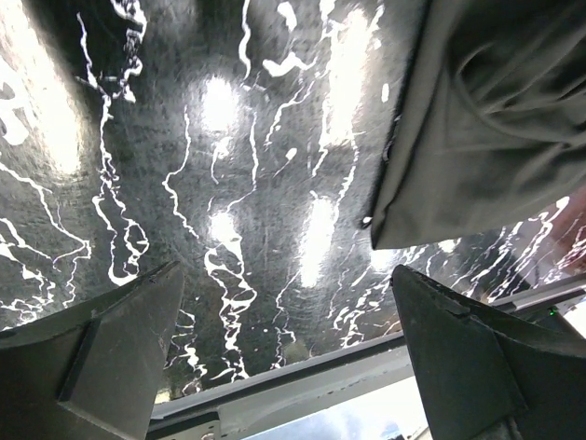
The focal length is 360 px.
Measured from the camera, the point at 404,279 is 14.1 cm away.
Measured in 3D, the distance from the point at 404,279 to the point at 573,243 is 42.8 cm.
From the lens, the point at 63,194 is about 16.7 cm away.
